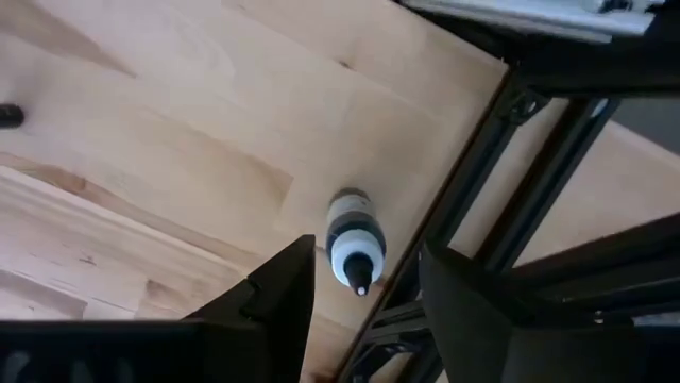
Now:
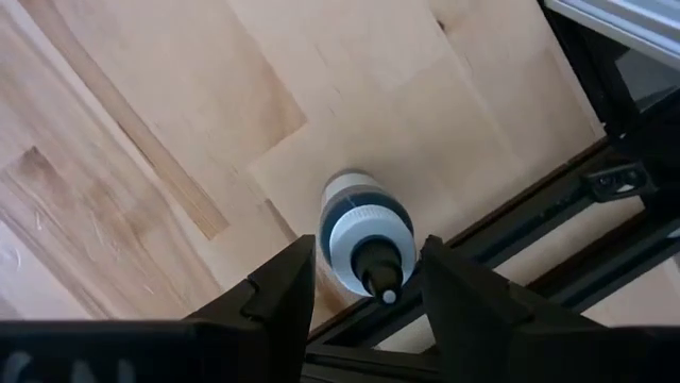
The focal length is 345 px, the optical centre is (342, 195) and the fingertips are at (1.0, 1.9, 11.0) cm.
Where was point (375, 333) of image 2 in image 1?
[412, 288]
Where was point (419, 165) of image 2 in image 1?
[385, 163]
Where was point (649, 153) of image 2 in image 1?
[537, 74]
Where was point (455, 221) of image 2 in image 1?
[429, 189]
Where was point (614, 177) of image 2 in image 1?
[520, 103]
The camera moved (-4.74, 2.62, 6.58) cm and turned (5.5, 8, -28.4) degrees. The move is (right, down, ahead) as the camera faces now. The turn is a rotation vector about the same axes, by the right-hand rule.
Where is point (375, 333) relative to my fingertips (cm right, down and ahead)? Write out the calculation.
Same point in image 1: (412, 288)
Lens distortion: small
With the camera's turn undone = (412, 288) rotated by (-5.5, -8, 28.4) degrees = (305, 333)
Disparity in x = 305 - 375 = -70 px
Pixels from centre = 305 - 342 = -37 px
Depth = (focal length · move right - pixels from centre · move ahead) / disparity = (345 · (-4.74) - (-37) · 6.58) / (-70) = (-1635.3 - (-243.46)) / (-70) = -1391.84 / (-70) = 19.9 cm
Right of the camera = (x - centre x) · depth / focal length = (375 - 342) · 19.9 / 345 = 1.9 cm
Down from the camera = (y - centre y) · depth / focal length = (333 - 195) · 19.9 / 345 = 8.0 cm
From the fingertips = (right, down, depth) - fingertips = (1.9, 8.0, 19.9) - (1.0, 1.9, 11.0) = (0.9, 6.1, 8.9) cm
Between the fingers? no
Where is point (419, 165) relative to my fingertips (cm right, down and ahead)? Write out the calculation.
Same point in image 1: (385, 163)
Lens distortion: small
With the camera's turn undone = (385, 163) rotated by (-5.5, -8, 28.4) degrees = (340, 207)
Disparity in x = 340 - 419 = -79 px
Pixels from centre = 340 - 342 = -2 px
Depth = (focal length · move right - pixels from centre · move ahead) / disparity = (345 · (-4.74) - (-2) · 6.58) / (-79) = (-1635.3 - (-13.16)) / (-79) = -1622.14 / (-79) = 20.5 cm
Right of the camera = (x - centre x) · depth / focal length = (419 - 342) · 20.5 / 345 = 4.6 cm
Down from the camera = (y - centre y) · depth / focal length = (165 - 195) · 20.5 / 345 = -1.8 cm
From the fingertips = (right, down, depth) - fingertips = (4.6, -1.8, 20.5) - (1.0, 1.9, 11.0) = (3.6, -3.7, 9.5) cm
Between the fingers? no
